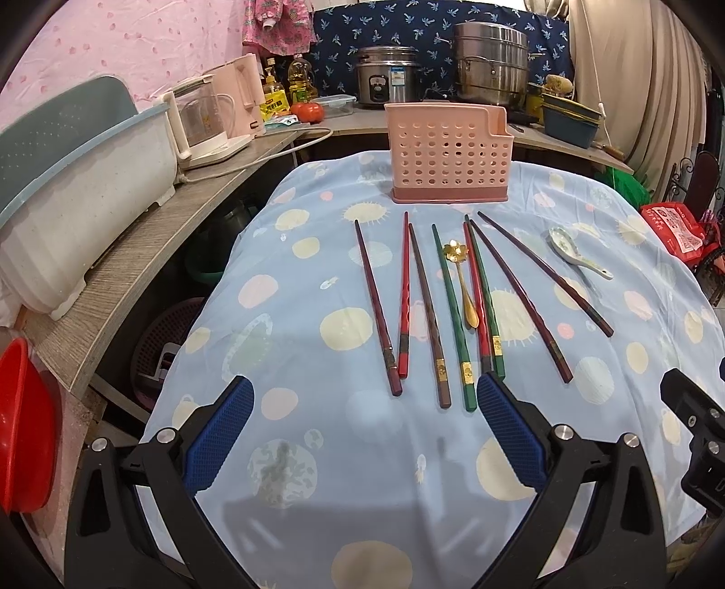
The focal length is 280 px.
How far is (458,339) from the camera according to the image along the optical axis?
0.723 feet

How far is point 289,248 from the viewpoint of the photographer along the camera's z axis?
33.7cm

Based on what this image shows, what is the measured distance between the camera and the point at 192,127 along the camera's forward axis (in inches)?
17.80

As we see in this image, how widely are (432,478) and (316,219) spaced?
1.128 ft

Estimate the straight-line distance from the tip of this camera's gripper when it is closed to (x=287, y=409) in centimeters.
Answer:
9.9

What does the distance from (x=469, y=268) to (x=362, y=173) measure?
0.941 feet

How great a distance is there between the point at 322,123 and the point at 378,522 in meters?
0.945

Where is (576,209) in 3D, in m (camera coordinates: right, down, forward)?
(0.354, -0.141, 0.348)

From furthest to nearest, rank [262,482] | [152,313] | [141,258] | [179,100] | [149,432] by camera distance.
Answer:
1. [152,313]
2. [179,100]
3. [141,258]
4. [149,432]
5. [262,482]

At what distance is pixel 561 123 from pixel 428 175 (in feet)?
2.211

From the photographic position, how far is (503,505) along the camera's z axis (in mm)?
125

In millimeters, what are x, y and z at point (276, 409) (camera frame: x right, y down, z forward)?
(-65, 87, 191)

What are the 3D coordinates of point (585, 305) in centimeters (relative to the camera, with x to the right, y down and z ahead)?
(23.1, 1.1, 22.3)

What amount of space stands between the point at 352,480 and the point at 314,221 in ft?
1.065

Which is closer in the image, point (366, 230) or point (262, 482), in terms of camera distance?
point (262, 482)

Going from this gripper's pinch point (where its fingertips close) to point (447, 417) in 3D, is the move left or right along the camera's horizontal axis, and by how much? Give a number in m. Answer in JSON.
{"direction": "right", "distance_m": 0.060}

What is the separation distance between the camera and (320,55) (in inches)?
36.19

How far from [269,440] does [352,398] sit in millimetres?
70

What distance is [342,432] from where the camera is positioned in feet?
0.581

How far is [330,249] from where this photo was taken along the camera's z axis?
325 mm

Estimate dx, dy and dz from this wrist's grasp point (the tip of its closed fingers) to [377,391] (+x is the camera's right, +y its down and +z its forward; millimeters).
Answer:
(11, 38, 69)

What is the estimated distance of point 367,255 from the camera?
31.1cm

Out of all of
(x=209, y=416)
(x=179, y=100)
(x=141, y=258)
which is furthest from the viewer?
(x=179, y=100)

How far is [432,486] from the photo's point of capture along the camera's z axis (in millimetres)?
144

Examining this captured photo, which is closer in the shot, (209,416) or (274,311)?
(209,416)

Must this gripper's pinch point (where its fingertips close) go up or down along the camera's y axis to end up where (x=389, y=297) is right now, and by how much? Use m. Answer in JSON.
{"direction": "up", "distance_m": 0.031}

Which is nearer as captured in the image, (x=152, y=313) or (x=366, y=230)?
(x=366, y=230)
